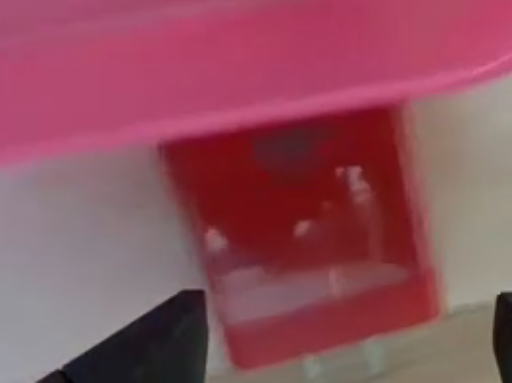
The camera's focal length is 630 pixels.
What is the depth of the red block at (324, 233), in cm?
11.8
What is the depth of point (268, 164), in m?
0.110
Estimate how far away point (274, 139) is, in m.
0.109
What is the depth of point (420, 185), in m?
0.142
